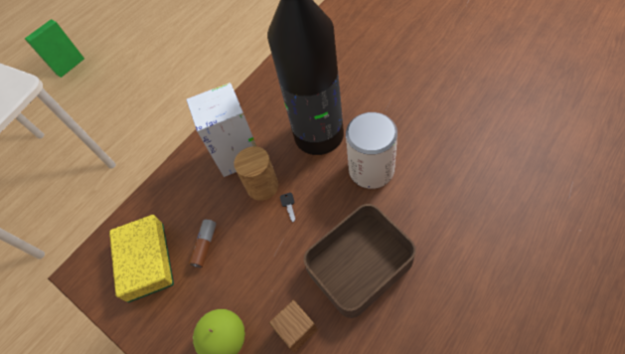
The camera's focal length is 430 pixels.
Operator: Measure how far the cylinder located at (256, 173) and the bottle located at (306, 67) are from each other. Use a full sentence.
Robot: The vector from the cylinder located at (256, 173) to the bottle located at (306, 67) has a length of 0.178 m.
Operator: What is the distance between the camera and the block located at (293, 326)? Use a full sentence.
Robot: The block located at (293, 326) lies at roughly 0.561 m from the camera.
Operator: Of the two, the bottle located at (306, 67) and the cylinder located at (256, 173), which is closest to the camera? Use a full sentence.
Robot: Looking at the bottle located at (306, 67) and the cylinder located at (256, 173), what sits nearer the lens is the bottle.
Operator: From the camera, how far is pixel (166, 210)? Use a full sentence.
Robot: The camera depth at pixel (166, 210) is 0.717 m.
